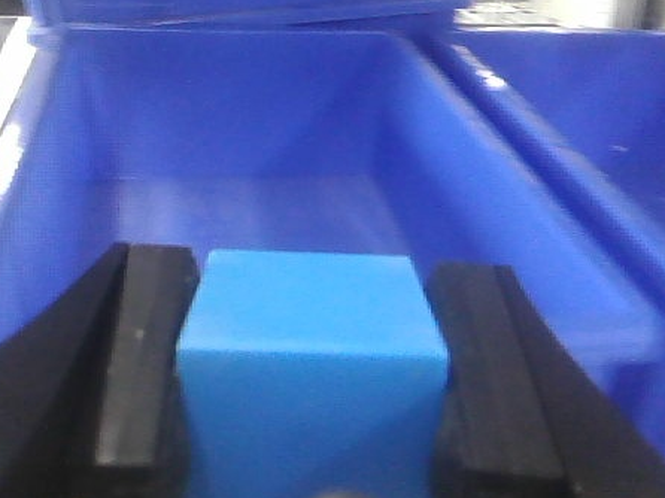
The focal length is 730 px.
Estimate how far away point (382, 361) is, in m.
0.092
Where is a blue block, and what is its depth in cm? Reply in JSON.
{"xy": [315, 361], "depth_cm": 9.1}
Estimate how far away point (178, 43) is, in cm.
71.9
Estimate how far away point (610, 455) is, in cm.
7.5
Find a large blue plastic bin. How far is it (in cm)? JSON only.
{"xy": [285, 140], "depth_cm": 78.0}
